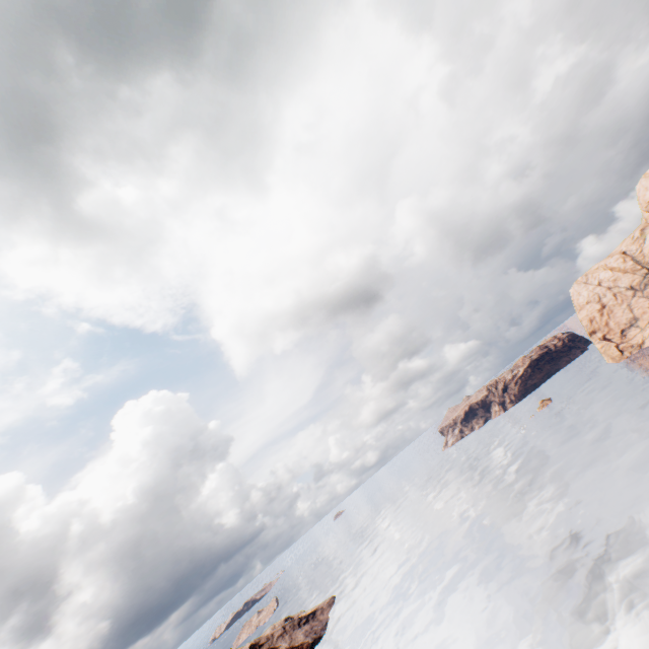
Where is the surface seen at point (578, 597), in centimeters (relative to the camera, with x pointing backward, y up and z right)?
(-3994, -3363, 3126)

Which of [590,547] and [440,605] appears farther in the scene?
[440,605]

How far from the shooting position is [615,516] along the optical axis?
47.4m

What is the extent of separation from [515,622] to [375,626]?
40.2 m

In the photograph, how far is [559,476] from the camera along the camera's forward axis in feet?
229

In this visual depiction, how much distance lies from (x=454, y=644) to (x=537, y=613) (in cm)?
1448

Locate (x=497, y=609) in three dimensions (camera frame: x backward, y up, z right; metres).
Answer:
(-48.25, -42.44, 25.71)

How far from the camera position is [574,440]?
3130 inches

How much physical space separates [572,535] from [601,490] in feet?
35.2

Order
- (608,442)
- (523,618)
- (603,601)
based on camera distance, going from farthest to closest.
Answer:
(608,442)
(523,618)
(603,601)

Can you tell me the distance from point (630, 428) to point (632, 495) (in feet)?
77.3

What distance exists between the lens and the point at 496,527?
69938 millimetres

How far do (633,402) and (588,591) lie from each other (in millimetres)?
54241

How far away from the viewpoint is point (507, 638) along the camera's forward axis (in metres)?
42.4

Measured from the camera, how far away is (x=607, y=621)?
34.8 metres

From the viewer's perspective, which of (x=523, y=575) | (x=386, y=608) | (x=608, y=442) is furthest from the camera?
(x=386, y=608)

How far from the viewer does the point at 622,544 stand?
42.2 meters

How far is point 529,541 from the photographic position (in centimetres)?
5725

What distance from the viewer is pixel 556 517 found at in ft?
189

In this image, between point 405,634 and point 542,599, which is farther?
point 405,634

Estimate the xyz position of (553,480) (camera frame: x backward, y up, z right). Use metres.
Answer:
(-70.12, -33.64, 49.42)

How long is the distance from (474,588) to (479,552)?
10765 mm

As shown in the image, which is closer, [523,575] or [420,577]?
[523,575]
